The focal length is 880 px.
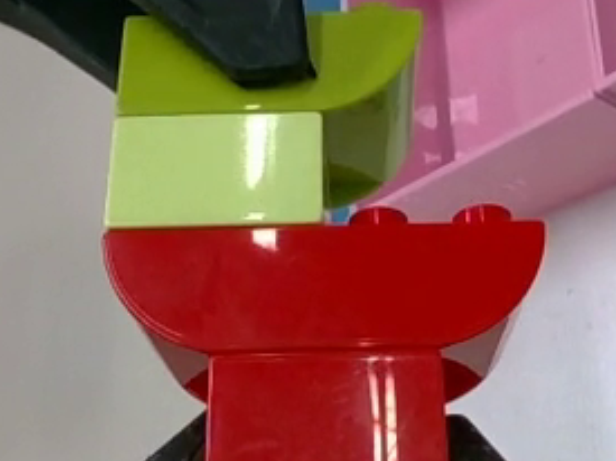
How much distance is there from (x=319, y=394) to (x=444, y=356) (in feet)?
0.062

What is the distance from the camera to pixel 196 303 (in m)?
0.123

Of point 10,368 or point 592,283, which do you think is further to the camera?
point 10,368

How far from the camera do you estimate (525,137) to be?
0.359 m

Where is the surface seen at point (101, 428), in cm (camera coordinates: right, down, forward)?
(-13.9, 13.4, 59.2)

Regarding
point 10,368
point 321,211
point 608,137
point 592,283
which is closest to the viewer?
point 321,211

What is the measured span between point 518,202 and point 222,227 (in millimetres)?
315

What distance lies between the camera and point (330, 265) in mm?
125

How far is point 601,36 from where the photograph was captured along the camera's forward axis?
342mm

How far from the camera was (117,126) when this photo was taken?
0.441ft

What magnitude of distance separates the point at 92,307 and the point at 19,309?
5.2 centimetres

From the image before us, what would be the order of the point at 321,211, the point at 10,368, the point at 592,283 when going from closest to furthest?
the point at 321,211 → the point at 592,283 → the point at 10,368

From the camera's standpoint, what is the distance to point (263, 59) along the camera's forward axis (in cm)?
13.2

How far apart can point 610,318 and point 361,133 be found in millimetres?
280

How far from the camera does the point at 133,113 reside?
135 mm

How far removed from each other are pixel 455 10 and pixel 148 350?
1.029 ft

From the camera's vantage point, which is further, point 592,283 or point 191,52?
point 592,283

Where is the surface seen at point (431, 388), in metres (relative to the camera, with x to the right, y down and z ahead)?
(0.017, 0.022, 0.118)

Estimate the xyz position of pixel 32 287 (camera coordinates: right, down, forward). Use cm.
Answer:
(-18.3, 3.9, 59.7)

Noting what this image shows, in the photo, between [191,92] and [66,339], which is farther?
[66,339]

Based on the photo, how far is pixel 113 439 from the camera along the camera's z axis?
59.3 cm

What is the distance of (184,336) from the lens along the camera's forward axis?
0.397 ft
